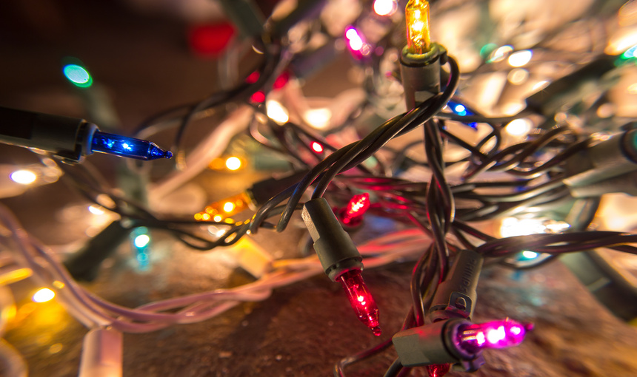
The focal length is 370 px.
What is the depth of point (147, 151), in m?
0.083
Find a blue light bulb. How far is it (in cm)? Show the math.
Position in the image: (127, 147)
Edge pixels: (92, 140), (172, 155)
Size in pixels = √((172 − 92)² + (155 − 140)²) = 81 px
Actual size ≈ 1.8 cm
Depth = focal length × actual size / size in pixels = 370 × 1.8 / 81 = 8.2 cm
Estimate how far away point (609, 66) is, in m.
0.113
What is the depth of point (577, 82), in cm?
11.2
